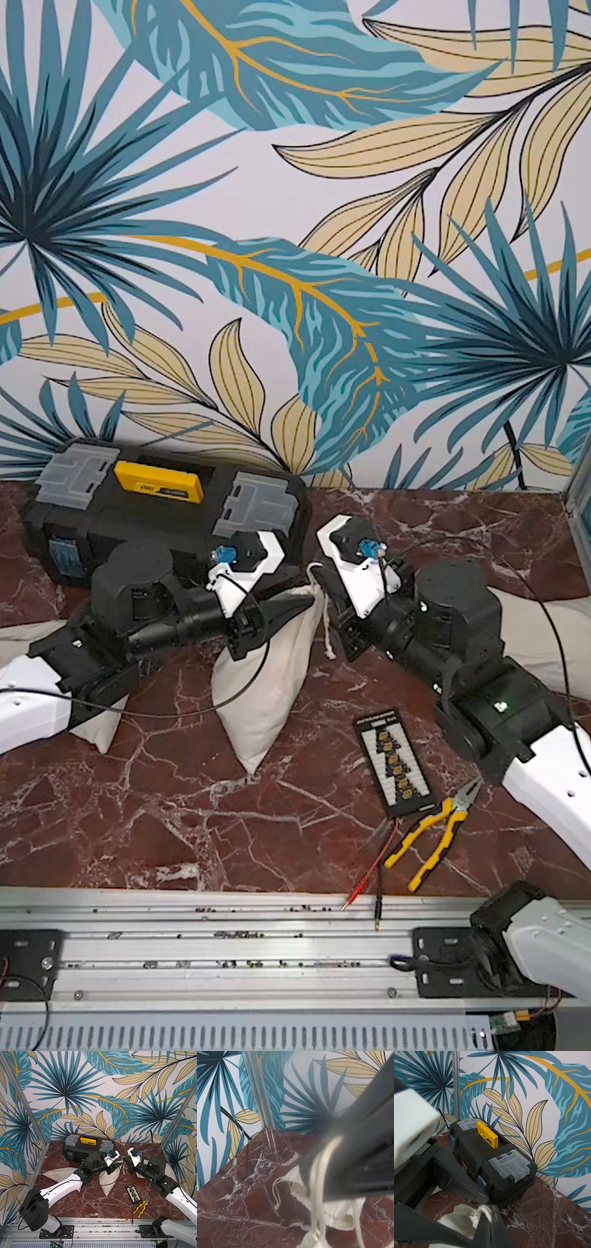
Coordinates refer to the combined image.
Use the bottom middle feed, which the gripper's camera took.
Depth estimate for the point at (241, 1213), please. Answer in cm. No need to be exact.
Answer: 51 cm
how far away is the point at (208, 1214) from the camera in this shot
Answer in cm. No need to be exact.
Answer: 52 cm
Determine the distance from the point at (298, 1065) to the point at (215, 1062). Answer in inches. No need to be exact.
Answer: 10 in
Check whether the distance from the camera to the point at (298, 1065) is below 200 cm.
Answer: yes
